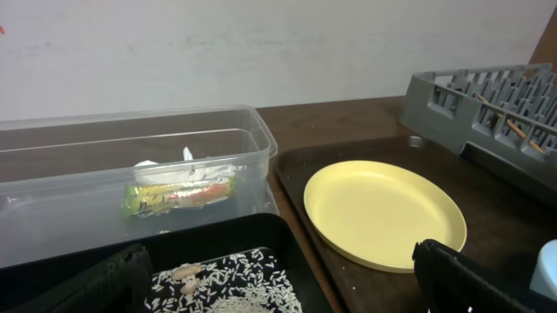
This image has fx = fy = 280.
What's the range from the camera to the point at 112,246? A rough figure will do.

238 millimeters.

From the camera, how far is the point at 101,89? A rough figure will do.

506 millimeters.

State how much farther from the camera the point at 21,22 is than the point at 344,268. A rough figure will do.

147 millimeters.

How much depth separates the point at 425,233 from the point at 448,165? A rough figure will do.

132 millimeters.

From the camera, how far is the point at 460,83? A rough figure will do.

608 millimeters.

